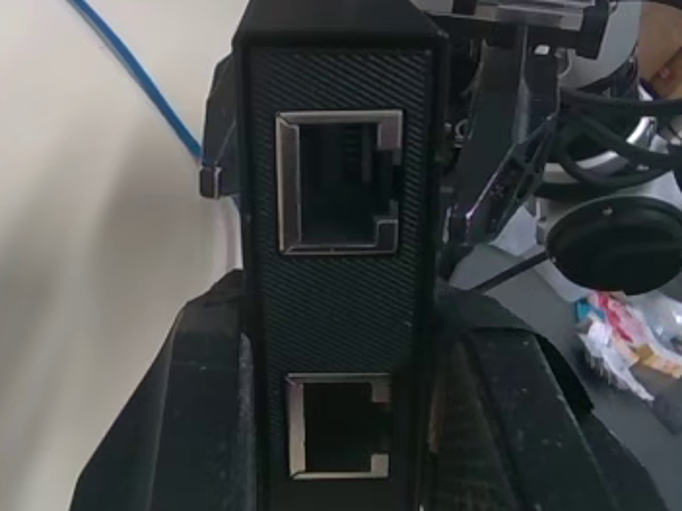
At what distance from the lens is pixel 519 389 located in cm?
7.1

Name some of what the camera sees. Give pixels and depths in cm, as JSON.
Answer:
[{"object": "box", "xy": [335, 253], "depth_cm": 8.1}]

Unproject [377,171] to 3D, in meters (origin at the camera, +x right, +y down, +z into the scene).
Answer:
(0.004, -0.009, 0.079)

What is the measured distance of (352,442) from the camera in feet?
0.290

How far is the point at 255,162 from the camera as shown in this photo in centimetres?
7.9

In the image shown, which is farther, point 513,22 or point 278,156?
point 513,22

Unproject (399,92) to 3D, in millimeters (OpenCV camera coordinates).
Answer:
(6, -16, 78)

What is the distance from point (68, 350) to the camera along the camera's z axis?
0.241 meters

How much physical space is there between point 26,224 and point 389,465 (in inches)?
8.55

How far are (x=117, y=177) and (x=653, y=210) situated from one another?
232 mm

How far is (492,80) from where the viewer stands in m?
0.162

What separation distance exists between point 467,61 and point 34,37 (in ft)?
0.889

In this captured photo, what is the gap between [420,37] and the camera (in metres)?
0.077

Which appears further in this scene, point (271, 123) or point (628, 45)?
point (628, 45)

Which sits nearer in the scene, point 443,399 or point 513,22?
point 443,399

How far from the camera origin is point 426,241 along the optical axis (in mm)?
82

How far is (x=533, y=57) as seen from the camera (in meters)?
0.170

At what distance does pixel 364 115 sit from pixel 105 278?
21.6cm
